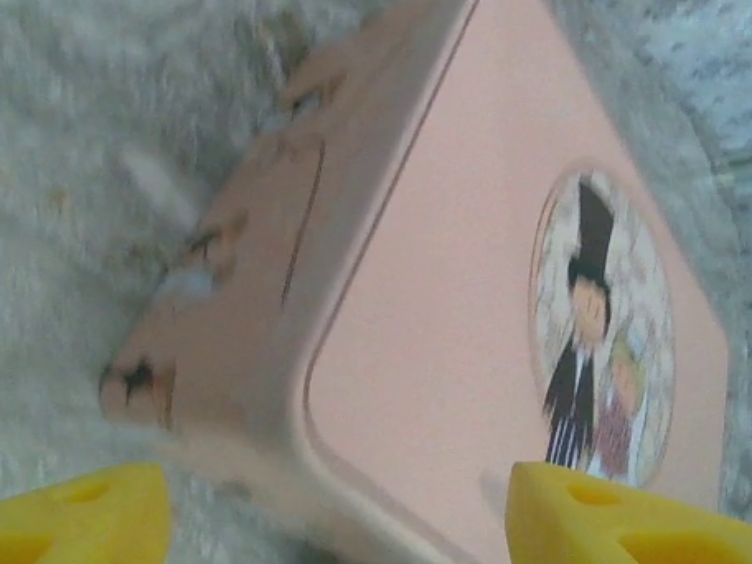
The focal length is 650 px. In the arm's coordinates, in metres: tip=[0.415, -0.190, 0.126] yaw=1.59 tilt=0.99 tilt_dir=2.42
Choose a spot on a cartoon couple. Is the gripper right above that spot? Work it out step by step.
Cartoon couple: at (592, 436)
Where the gripper would land: (38, 454)
Error right in the picture ≈ 0.139 m
Error up in the picture ≈ 0.002 m
Picture right, in the arm's axes = (cos(yaw), sin(yaw)) = (cos(1.59), sin(1.59)) = (-0.019, 1.000)
Picture up, in the arm's axes = (-sin(yaw), cos(yaw)) = (-1.000, -0.019)
Move = error right · picture right + error up · picture up = 0.139 · (-0.019, 1.000) + 0.002 · (-1.000, -0.019) = (-0.005, 0.139) m
Target = tip + move = (0.415, -0.190) + (-0.005, 0.139) = (0.410, -0.051) m
Distance to move = √((-0.005)² + 0.139²) = 0.139 m
Lined up (within 0.02 m)? 0.139 ≥ 0.02, so no
